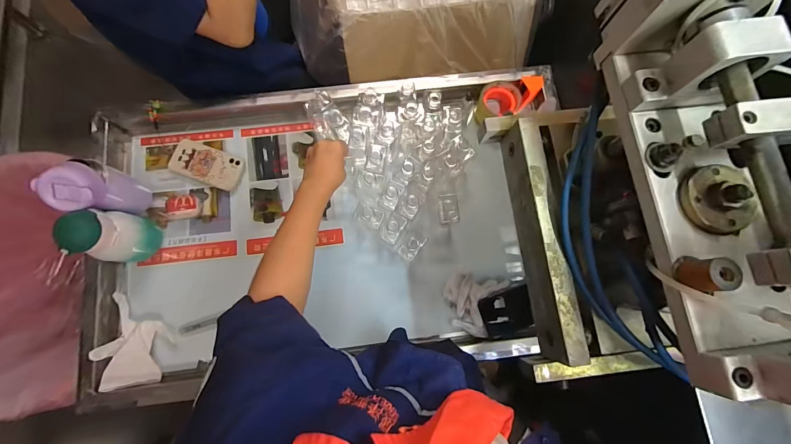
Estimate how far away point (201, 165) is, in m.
0.713
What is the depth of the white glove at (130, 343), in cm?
64.3
